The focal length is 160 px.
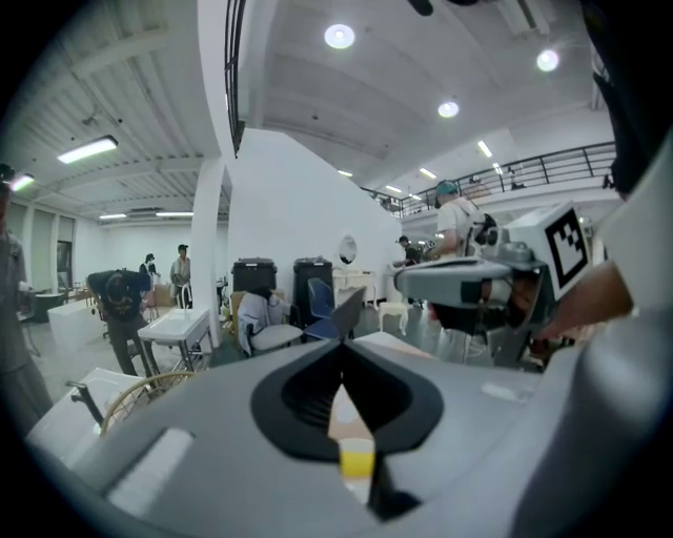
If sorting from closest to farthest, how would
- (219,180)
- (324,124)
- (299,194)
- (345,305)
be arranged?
(345,305)
(219,180)
(299,194)
(324,124)

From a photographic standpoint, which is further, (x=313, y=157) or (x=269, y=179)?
(x=313, y=157)

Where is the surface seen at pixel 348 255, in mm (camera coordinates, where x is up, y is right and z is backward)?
(144, 235, -3371)

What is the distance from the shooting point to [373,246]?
12.123 ft

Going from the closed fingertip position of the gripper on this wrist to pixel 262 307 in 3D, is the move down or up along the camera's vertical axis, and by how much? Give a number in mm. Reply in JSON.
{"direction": "down", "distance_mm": 371}

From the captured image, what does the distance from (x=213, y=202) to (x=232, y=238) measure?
2.988 feet

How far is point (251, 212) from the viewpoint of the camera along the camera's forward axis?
2480mm

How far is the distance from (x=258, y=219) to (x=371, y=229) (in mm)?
2467

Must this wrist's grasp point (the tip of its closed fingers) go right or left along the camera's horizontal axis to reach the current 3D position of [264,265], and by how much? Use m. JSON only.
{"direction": "left", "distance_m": 0.942}

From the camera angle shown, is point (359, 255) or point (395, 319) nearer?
point (395, 319)

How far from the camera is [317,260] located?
225.4cm

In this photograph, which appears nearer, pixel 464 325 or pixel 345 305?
pixel 464 325

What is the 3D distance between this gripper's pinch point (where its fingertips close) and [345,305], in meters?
1.103

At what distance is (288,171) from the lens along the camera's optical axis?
2758mm

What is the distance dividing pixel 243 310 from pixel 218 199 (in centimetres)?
145.6

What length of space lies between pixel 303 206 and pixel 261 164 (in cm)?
114.4

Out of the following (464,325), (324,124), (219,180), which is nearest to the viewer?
(464,325)

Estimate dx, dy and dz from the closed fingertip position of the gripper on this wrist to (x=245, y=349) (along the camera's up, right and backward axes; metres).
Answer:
(-0.611, -0.709, -0.913)

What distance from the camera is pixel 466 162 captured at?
16.815 feet

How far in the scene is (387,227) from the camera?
3.905 meters

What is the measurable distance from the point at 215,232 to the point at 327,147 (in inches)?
247.80

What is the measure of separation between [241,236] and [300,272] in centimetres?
125.4

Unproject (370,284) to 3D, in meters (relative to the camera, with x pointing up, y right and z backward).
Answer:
(-0.460, 0.699, -3.292)

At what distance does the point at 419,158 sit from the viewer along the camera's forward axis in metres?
5.171

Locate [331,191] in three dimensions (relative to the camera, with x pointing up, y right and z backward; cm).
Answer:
(150.4, -12.3, -319.8)

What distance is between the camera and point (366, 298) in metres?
3.372

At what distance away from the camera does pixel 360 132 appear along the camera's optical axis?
4992mm
